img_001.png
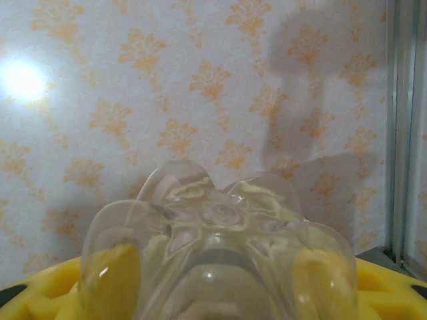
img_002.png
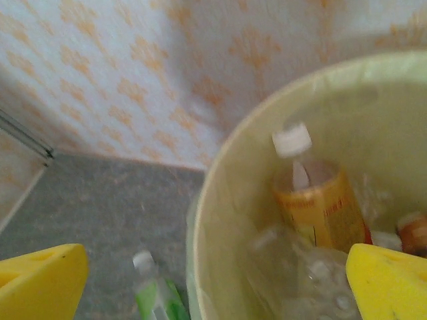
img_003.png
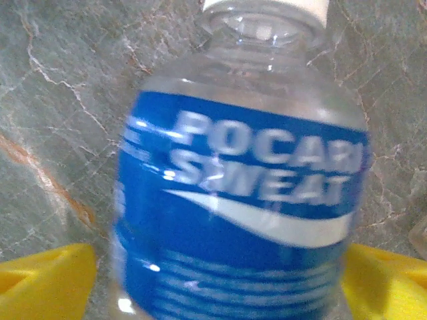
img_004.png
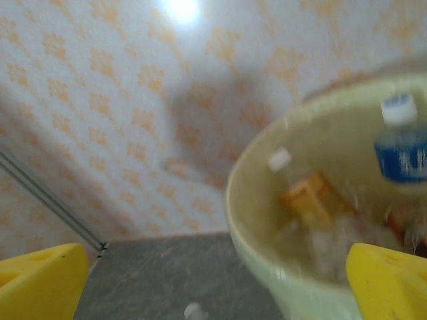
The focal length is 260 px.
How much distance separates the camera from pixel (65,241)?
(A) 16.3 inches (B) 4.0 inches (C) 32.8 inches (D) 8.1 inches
C

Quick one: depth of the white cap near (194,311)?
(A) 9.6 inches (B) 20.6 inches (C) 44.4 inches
B

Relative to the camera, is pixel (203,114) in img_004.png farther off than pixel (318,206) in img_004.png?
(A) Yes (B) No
A

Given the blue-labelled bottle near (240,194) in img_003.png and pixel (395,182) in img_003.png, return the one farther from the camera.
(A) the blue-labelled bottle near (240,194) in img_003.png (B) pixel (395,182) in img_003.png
B

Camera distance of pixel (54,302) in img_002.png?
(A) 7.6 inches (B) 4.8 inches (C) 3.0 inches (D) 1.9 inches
C

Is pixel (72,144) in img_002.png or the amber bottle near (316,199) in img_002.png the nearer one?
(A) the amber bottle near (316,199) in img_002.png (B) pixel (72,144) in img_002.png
A

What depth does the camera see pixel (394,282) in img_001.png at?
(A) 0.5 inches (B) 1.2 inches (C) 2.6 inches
C

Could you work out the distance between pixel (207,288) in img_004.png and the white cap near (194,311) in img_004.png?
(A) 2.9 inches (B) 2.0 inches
B

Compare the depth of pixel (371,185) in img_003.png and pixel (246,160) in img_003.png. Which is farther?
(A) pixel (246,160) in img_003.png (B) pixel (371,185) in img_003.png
B

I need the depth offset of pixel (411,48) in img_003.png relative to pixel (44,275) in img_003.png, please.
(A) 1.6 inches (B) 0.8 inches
A

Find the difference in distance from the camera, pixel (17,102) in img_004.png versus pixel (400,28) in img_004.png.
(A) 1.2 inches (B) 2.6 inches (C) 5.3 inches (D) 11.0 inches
D

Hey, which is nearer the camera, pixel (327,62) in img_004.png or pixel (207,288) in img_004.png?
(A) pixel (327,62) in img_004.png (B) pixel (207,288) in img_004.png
A

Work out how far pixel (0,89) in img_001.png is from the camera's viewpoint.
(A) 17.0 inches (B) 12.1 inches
B

